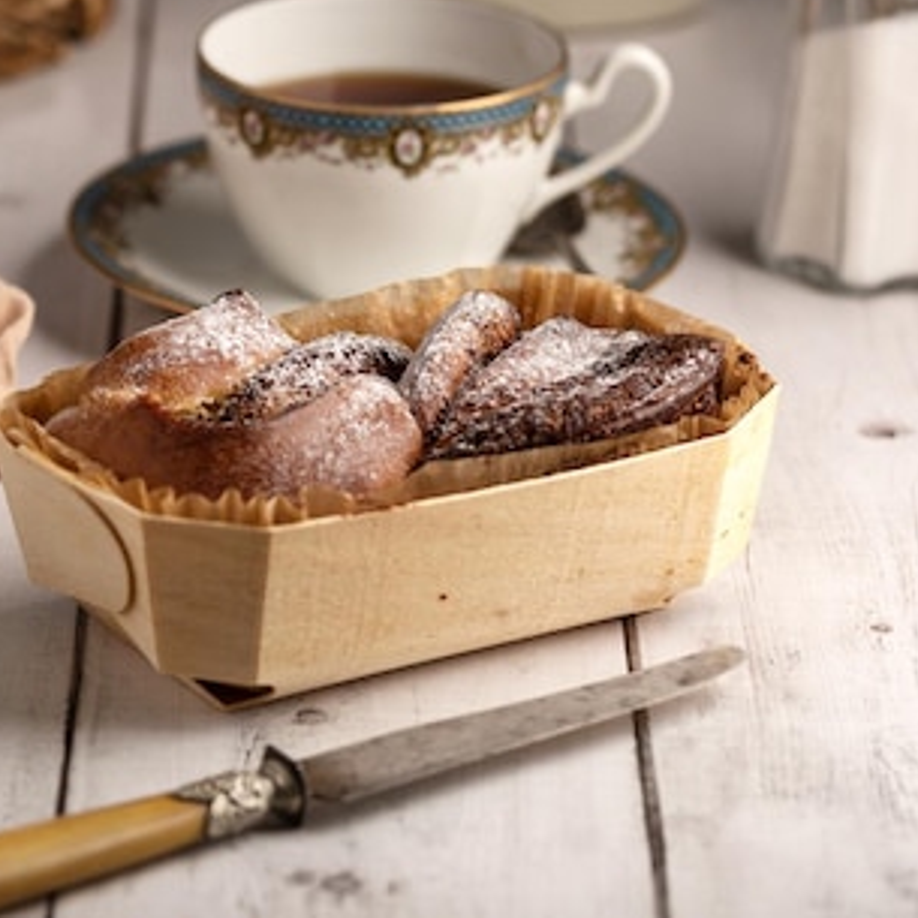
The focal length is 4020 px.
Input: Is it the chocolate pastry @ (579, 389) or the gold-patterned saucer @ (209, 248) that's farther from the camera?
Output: gold-patterned saucer
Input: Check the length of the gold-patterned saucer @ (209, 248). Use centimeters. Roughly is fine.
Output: 16
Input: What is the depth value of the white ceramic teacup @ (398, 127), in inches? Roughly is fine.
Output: 38
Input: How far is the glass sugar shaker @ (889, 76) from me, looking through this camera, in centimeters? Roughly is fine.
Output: 100
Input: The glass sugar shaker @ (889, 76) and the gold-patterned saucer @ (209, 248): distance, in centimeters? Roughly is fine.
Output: 18
